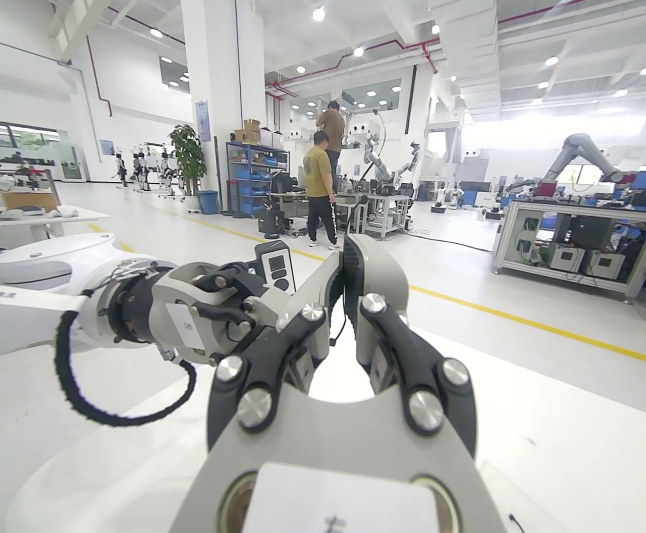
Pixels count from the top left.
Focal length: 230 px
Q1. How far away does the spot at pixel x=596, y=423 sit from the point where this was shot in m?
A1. 0.37

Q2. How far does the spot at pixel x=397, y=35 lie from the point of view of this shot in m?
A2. 5.10

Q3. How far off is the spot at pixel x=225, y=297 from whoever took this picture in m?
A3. 0.17

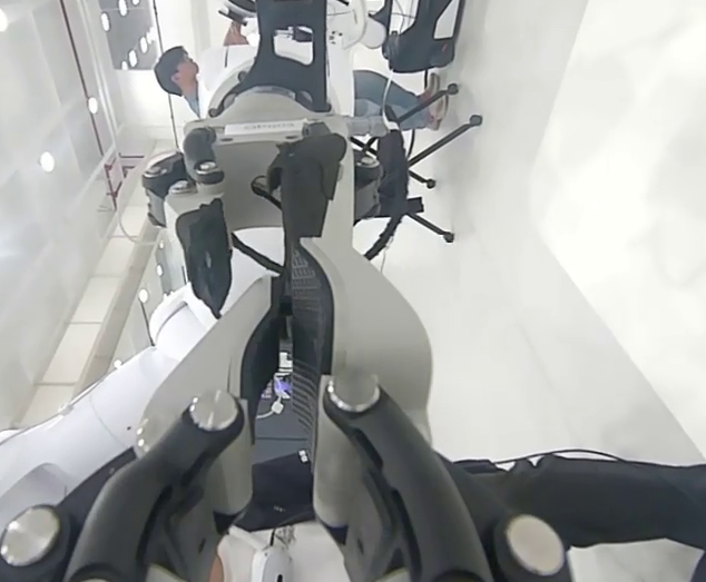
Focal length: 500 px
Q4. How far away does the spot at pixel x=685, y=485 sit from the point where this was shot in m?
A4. 0.90

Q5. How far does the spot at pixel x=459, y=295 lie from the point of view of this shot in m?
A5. 2.78

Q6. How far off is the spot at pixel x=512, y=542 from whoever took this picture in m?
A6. 0.07

